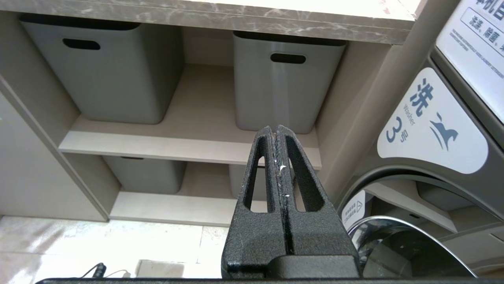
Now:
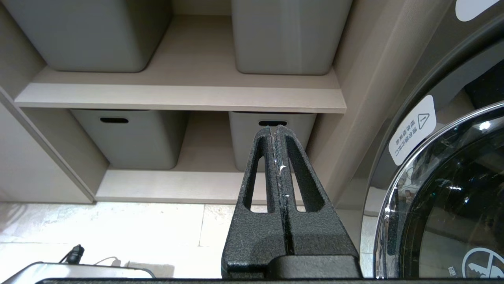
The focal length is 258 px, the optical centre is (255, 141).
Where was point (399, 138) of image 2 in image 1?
[347, 210]
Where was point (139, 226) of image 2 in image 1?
[146, 243]
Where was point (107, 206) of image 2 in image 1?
[119, 224]
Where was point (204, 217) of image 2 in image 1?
[202, 238]
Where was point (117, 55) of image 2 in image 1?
[141, 113]
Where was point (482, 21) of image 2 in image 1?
[387, 163]
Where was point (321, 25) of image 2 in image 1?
[304, 103]
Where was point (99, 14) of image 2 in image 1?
[131, 87]
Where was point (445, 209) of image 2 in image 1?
[372, 265]
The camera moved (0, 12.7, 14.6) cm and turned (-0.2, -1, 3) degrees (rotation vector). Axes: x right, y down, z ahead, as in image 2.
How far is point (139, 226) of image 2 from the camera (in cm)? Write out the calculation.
In image 1: (146, 243)
Lens distortion: small
With the camera's turn undone = (146, 243) rotated by (0.2, 1, -3) degrees = (157, 247)
Disparity in y = 247 − 226 = 21 px
Pixels from centre = 247 − 141 = 106 px
Depth = (focal length × move down − pixels from centre × move ahead) / disparity = (258 × 12.7 − 106 × 14.6) / 21 = (3276.6 − 1547.6) / 21 = 1729 / 21 = 82.3 cm
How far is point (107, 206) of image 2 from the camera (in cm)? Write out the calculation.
In image 1: (119, 224)
Lens distortion: small
With the camera's turn undone = (119, 224) rotated by (0.2, 1, -3) degrees = (129, 229)
Disparity in y = 229 − 206 = 23 px
Pixels from centre = 229 − 141 = 88 px
Depth = (focal length × move down − pixels from centre × move ahead) / disparity = (258 × 12.7 − 88 × 14.6) / 23 = (3276.6 − 1284.8) / 23 = 1991.8 / 23 = 86.6 cm
